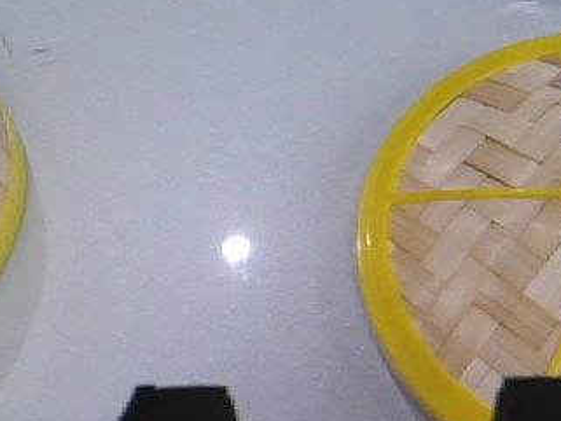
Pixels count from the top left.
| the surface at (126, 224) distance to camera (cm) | 41 |
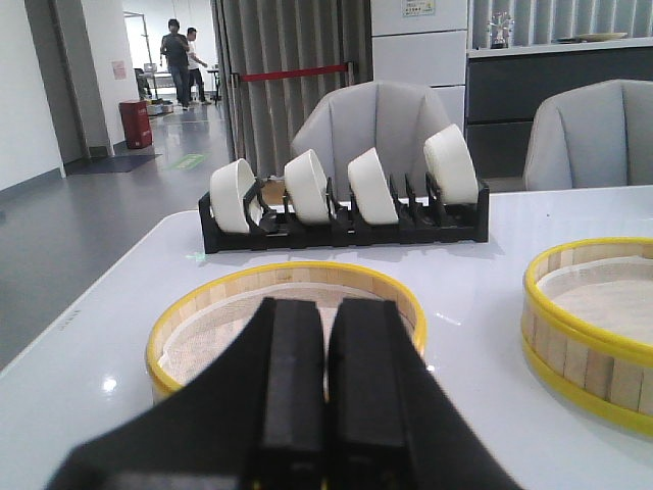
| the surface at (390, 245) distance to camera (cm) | 71 |
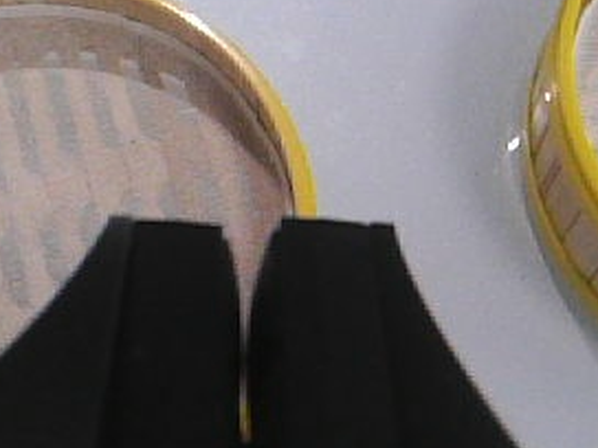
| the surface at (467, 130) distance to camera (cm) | 46 |
